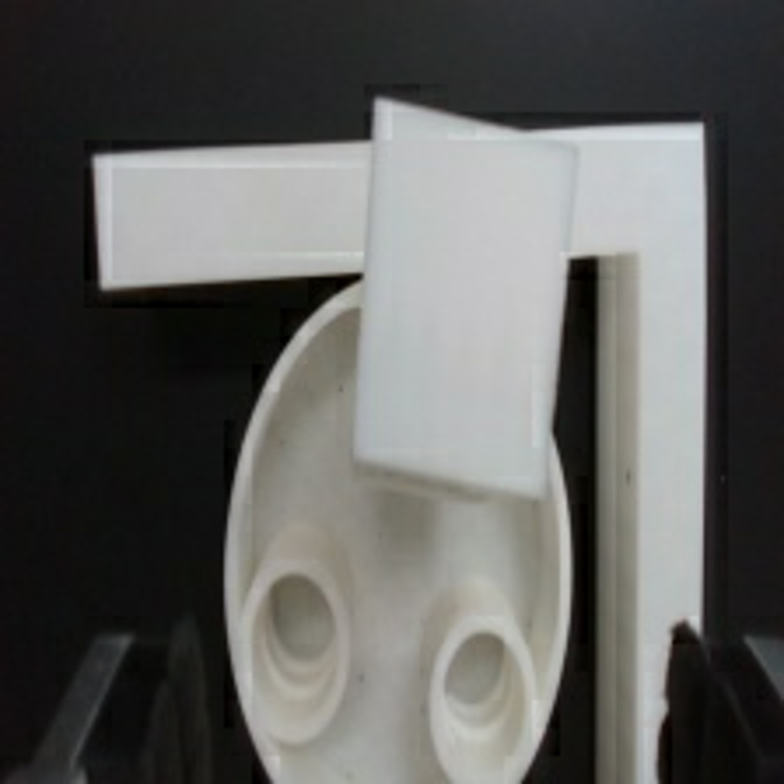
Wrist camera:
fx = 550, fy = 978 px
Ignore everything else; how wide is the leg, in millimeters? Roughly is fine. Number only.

34

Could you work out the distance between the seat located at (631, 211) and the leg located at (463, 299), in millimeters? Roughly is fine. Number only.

84

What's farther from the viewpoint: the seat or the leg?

seat

